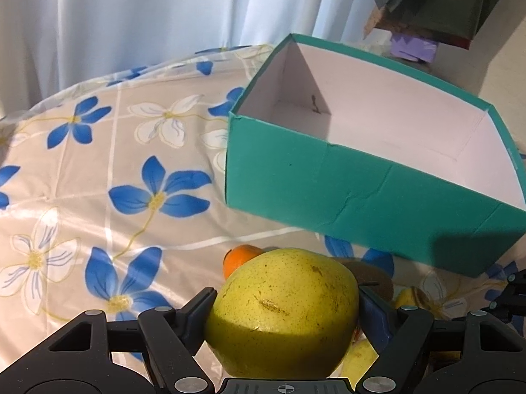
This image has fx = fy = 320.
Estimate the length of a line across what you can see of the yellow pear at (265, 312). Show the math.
True size ≈ 5.3 cm
Endpoints: (211, 311), (357, 315)
Apparent size = √((357 - 211)² + (315 - 311)²) = 146 px
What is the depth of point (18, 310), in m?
0.204
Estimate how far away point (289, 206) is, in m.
0.285
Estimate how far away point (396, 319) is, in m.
0.097
